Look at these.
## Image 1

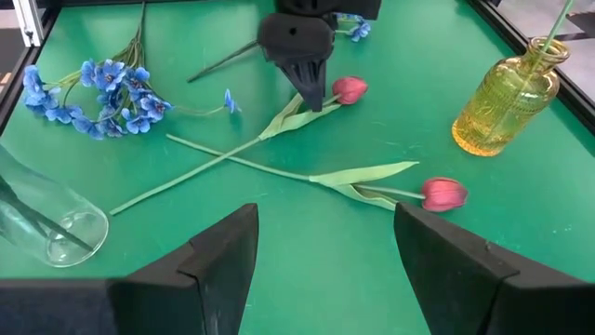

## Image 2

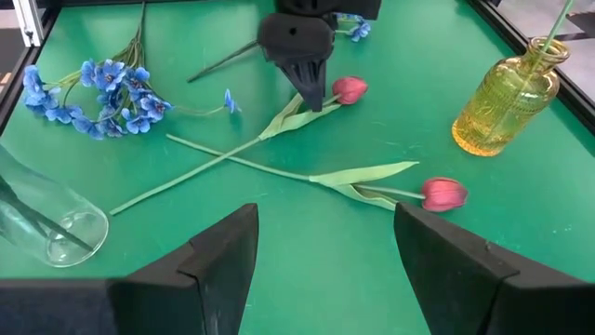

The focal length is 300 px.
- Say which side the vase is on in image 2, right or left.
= right
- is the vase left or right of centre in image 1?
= right
